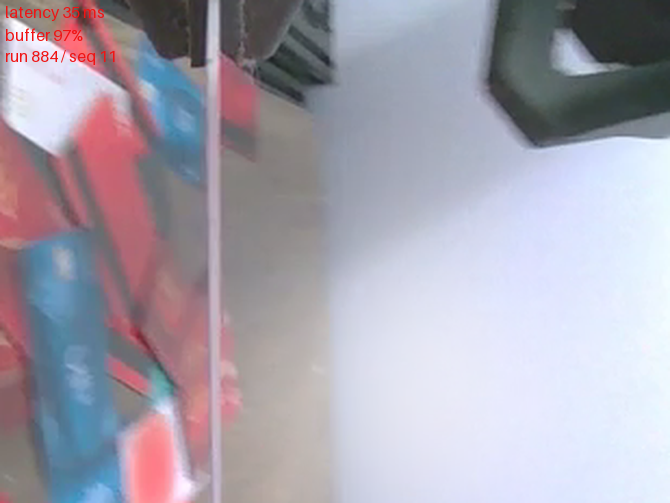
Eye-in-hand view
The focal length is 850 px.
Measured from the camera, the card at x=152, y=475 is 37.0 centimeters away.
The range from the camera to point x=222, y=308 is 47.2 centimeters.
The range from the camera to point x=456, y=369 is 77.7 centimeters.
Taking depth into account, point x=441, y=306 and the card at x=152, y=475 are 44.9 centimeters apart.
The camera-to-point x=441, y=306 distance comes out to 78.0 centimeters.
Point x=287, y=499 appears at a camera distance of 58.5 centimeters.
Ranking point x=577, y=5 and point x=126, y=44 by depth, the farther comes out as point x=126, y=44.
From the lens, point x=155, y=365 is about 37.8 centimeters away.
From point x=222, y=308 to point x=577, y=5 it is 31.4 centimeters.
